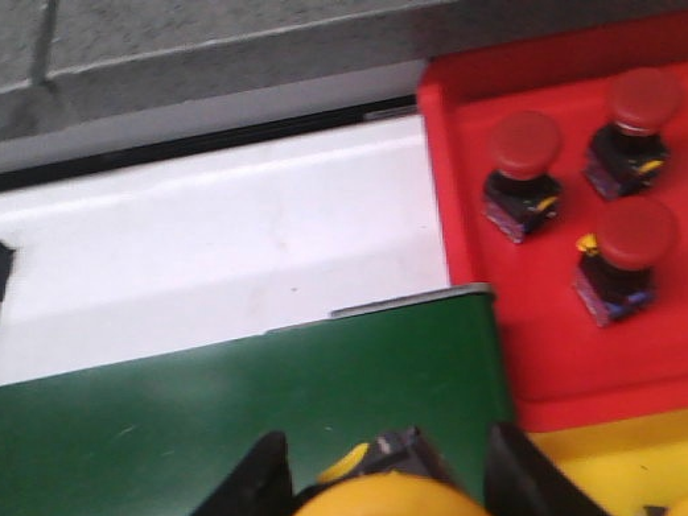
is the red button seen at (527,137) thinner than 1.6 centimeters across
nope
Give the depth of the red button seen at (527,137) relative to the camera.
33.0 centimeters
